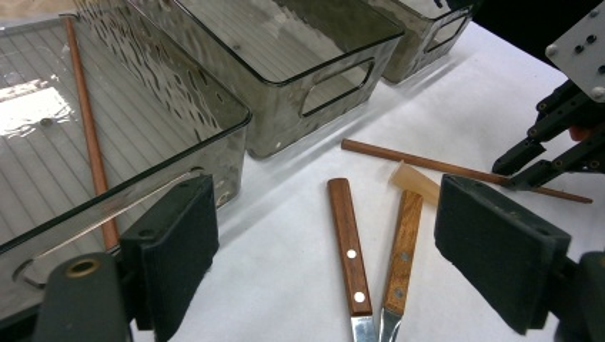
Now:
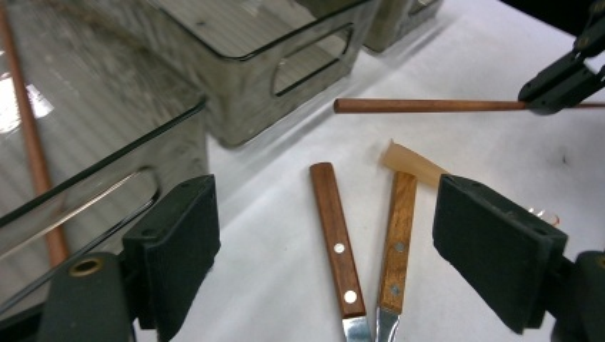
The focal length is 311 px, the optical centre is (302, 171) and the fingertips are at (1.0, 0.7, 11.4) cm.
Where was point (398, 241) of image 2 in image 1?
[403, 251]
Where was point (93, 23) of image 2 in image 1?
[155, 45]
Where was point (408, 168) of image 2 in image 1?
[416, 188]
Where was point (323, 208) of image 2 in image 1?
[338, 218]
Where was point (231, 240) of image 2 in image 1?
[255, 239]
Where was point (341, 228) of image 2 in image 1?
[354, 236]
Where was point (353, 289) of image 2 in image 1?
[361, 291]
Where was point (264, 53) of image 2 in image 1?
[299, 80]
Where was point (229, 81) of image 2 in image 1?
[265, 102]
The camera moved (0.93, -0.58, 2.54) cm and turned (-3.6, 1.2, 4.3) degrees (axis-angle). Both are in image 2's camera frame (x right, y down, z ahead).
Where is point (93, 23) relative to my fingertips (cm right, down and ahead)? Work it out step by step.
In image 1: (155, 45)
Lens distortion: small
With the camera's turn undone = (155, 45) rotated by (3.6, -1.2, -4.3) degrees = (133, 32)
Disparity in x = 133 - 93 = 40 px
Pixels from centre = 133 - 302 = -169 px
Depth = (focal length * move right - pixels from centre * move ahead) / disparity = (311 * 0.93 - (-169) * 2.54) / 40 = (289.23 - (-429.26)) / 40 = 718.49 / 40 = 18.0 cm
Right of the camera: about -12.3 cm
Down from the camera: about -8.6 cm
Offset = (right, down, depth) - fingertips = (-12.3, -8.6, 18.0) - (1.0, 0.7, 11.4) = (-13.3, -9.3, 6.6) cm
If I closed now, would that point be between the fingertips? no
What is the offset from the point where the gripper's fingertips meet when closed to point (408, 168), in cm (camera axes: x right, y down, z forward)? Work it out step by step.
In image 1: (416, 188)
Lens distortion: small
With the camera's turn undone = (416, 188) rotated by (3.6, -1.2, -4.3) degrees = (409, 160)
Disparity in y = 160 - 168 = -8 px, too small to triangulate
Depth: about 22.3 cm
Right of the camera = (x - centre x) * depth / focal length = (408 - 302) * 22.3 / 311 = 7.6 cm
Down from the camera = (y - centre y) * depth / focal length = (168 - 171) * 22.3 / 311 = -0.2 cm
Offset = (right, down, depth) - fingertips = (7.6, -0.2, 22.3) - (1.0, 0.7, 11.4) = (6.6, -0.9, 10.9) cm
If I closed now, would that point be between the fingertips? no
